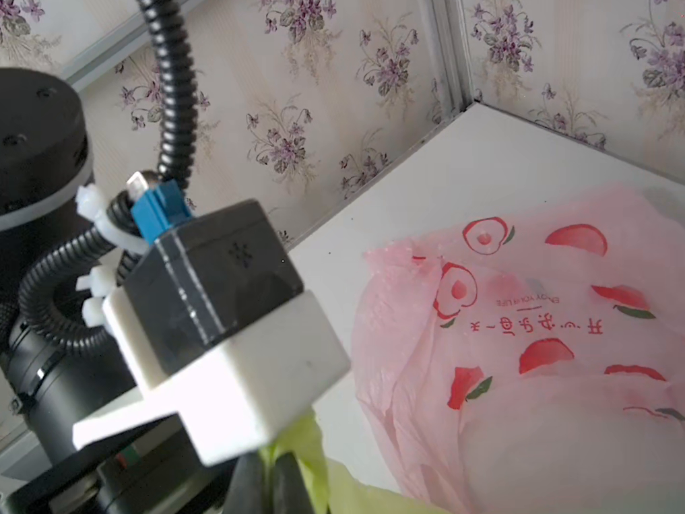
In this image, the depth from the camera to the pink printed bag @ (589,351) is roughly 52.4 centimeters.
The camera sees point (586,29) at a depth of 60.4 centimeters.
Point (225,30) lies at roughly 58.0 centimeters from the camera.
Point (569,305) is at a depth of 55.7 centimeters.
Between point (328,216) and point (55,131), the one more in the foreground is point (55,131).
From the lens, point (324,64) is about 68.8 centimeters away.
